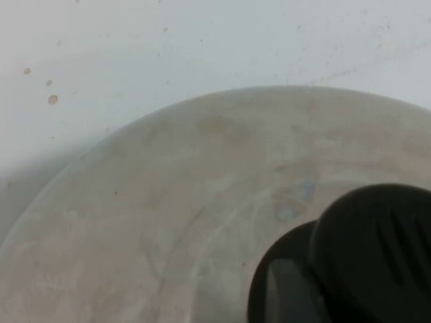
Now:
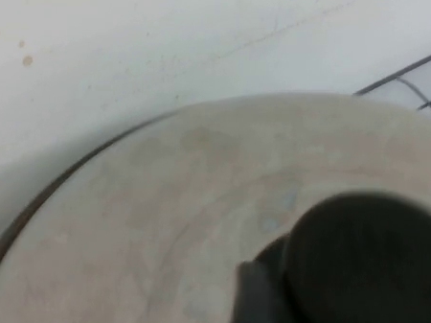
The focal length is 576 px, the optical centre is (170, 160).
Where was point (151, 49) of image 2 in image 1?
[174, 89]
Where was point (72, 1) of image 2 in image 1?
[104, 36]
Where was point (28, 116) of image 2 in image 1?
[50, 147]
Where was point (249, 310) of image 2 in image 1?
on the gripper
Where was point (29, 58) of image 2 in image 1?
[58, 89]
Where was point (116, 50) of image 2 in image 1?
[140, 87]
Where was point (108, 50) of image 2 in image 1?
[133, 87]
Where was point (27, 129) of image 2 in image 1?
[48, 161]
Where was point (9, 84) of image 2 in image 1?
[36, 113]
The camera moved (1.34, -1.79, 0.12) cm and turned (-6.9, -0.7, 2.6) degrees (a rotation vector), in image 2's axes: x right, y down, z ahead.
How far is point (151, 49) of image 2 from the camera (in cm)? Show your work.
In image 1: (174, 89)
Lens distortion: small
Corrected for the turn = (174, 89) rotated by (6.9, 0.7, -2.6) degrees = (176, 17)
Disparity in y = 17 - 49 = -32 px
Pixels from centre = 17 - 160 = -143 px
Depth = (focal length × move down - pixels from centre × move ahead) / disparity = (576 × (-1.79) - (-143) × 0.12) / (-32) = (-1031.04 - (-17.16)) / (-32) = -1013.88 / (-32) = 31.7 cm
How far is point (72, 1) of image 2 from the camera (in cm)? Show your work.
In image 1: (104, 36)
Lens distortion: small
Corrected for the turn = (104, 36) rotated by (6.9, 0.7, -2.6) degrees = (102, -36)
Disparity in y = -36 - 1 = -37 px
Pixels from centre = -36 - 160 = -196 px
Depth = (focal length × move down - pixels from centre × move ahead) / disparity = (576 × (-1.79) - (-196) × 0.12) / (-37) = (-1031.04 - (-23.52)) / (-37) = -1007.52 / (-37) = 27.2 cm
